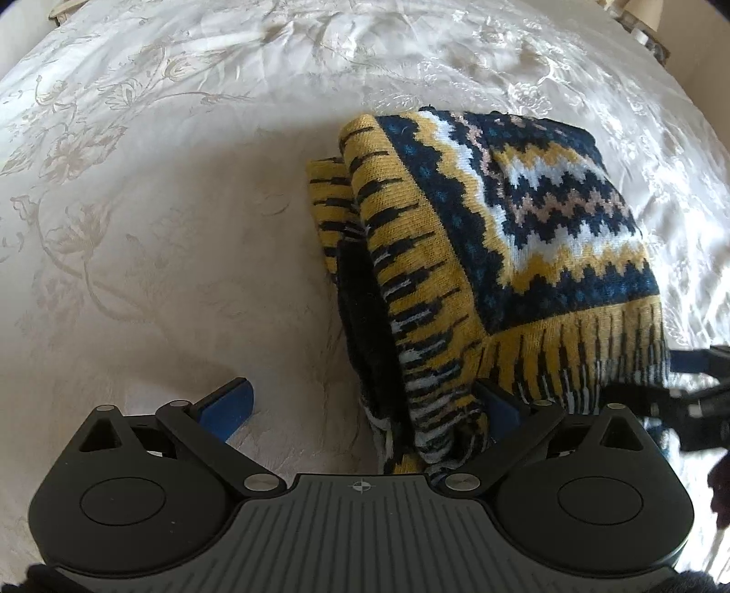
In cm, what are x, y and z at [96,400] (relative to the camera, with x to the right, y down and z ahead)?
(-12.4, 4.5, 11.9)

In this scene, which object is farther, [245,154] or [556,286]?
[245,154]

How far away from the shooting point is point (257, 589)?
3.5cm

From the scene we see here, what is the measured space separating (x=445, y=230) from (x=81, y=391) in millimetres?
185

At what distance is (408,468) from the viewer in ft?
0.426

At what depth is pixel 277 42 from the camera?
231 millimetres

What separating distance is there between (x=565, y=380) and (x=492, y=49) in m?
0.386

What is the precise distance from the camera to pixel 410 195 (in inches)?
5.28

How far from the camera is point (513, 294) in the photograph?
14.5 cm

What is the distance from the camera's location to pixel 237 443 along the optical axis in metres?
0.129

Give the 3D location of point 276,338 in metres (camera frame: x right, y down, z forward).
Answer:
(-0.037, 0.015, 0.147)

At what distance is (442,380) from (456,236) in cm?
5.9

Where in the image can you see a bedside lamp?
(639, 14)

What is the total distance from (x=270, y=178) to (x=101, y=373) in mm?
135

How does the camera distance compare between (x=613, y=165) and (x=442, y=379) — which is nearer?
(x=442, y=379)

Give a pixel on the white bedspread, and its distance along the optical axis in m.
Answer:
[159, 205], 0.159 m

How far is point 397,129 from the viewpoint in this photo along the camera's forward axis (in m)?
0.143

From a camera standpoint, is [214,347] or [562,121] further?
[562,121]

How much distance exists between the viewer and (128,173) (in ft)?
0.532

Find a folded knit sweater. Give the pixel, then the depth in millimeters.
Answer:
(524, 237), 152 millimeters
